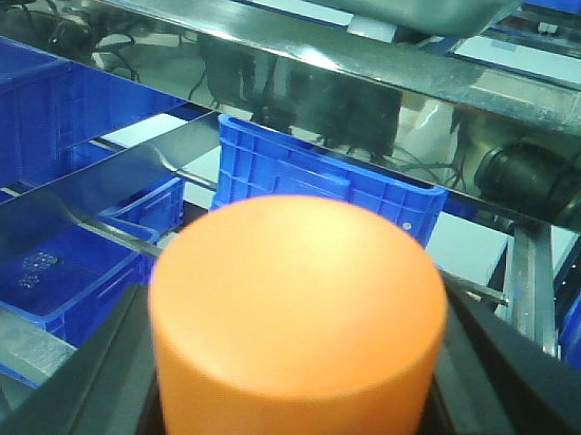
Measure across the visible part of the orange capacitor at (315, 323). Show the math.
Physical size: about 4.7 cm
Edge pixels: (151, 323), (445, 323)
Size in the image = 445 - 151 = 294 px
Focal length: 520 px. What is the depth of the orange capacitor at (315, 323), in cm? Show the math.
Distance = focal length * physical size / size in the image = 520 * 4.7 / 294 = 8.3 cm
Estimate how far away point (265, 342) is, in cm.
7.4
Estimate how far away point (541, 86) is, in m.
0.21
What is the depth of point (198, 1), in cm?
25.5
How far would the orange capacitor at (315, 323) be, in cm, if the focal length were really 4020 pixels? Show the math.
Distance = focal length * physical size / size in the image = 4020 * 4.7 / 294 = 64.3 cm
